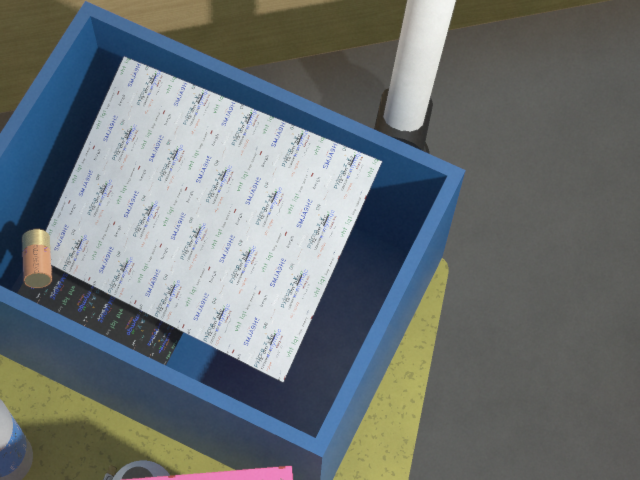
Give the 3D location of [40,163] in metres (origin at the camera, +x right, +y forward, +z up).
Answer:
(-0.276, 1.449, 0.076)

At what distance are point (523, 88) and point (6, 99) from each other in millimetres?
745

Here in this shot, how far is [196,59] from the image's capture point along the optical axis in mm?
1387

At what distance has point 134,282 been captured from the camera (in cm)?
135.6

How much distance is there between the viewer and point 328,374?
4.919 ft

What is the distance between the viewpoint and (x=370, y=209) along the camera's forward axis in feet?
4.913

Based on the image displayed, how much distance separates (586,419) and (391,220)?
0.283m

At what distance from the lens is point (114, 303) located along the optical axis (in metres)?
1.403

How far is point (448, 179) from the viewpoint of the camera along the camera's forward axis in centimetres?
134.6

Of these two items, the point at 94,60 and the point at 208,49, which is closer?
the point at 94,60

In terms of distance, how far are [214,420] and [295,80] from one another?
0.470 m

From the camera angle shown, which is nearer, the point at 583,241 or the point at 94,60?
the point at 94,60

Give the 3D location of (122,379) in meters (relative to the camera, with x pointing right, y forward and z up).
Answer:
(-0.180, 1.341, -0.127)

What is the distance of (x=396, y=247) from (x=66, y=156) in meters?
0.357

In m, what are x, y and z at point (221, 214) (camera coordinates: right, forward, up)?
(-0.089, 1.331, 0.023)

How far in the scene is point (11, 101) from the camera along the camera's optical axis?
200.1 cm

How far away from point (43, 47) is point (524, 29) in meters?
0.631

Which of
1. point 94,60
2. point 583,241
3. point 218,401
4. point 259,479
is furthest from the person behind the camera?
point 583,241

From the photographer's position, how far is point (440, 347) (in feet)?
4.981

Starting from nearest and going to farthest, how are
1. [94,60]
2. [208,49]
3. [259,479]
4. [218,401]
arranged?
1. [259,479]
2. [218,401]
3. [94,60]
4. [208,49]

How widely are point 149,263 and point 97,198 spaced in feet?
0.294

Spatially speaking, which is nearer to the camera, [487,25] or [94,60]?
[94,60]

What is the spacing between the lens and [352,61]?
1.642 m
